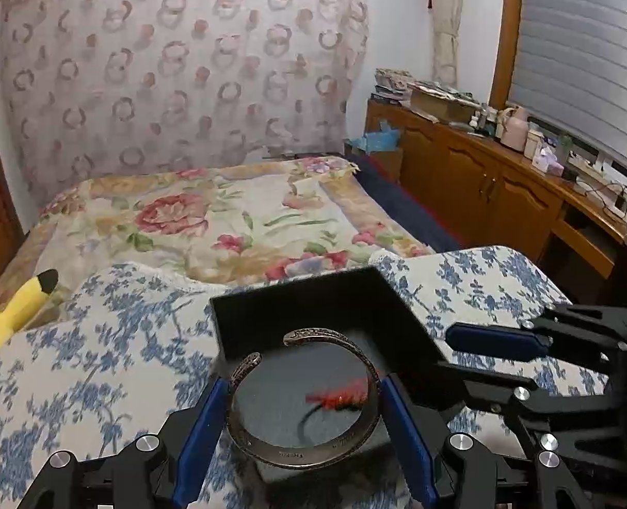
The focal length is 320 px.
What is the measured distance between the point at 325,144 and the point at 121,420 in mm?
2170

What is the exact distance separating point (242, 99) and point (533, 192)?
5.470 ft

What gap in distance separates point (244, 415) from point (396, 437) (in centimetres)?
13.4

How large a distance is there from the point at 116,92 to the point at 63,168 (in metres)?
0.575

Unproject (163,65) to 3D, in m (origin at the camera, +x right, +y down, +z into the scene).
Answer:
(-0.840, -1.139, 1.462)

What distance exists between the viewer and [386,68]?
78.51 inches

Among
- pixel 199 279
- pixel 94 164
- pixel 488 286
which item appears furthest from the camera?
pixel 94 164

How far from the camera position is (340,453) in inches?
4.31

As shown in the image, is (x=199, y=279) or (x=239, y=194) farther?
(x=239, y=194)

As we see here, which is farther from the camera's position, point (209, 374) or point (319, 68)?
point (319, 68)

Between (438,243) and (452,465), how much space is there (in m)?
0.949

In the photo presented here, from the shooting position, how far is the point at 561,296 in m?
0.335

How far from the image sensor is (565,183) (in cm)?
108.7

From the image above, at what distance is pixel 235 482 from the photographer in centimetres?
15.3

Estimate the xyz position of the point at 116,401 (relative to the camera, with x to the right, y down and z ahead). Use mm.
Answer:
(-148, 105, 184)

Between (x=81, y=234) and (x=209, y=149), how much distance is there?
1.218 m

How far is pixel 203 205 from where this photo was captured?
1.033m

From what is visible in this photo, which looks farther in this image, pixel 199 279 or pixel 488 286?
pixel 199 279

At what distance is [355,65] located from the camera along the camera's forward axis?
6.130ft

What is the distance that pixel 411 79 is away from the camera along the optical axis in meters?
1.831

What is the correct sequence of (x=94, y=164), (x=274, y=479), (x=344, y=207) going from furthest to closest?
(x=94, y=164) → (x=344, y=207) → (x=274, y=479)

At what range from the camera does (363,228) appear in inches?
37.78

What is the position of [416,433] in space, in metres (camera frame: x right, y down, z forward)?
(0.030, 0.051, 0.078)
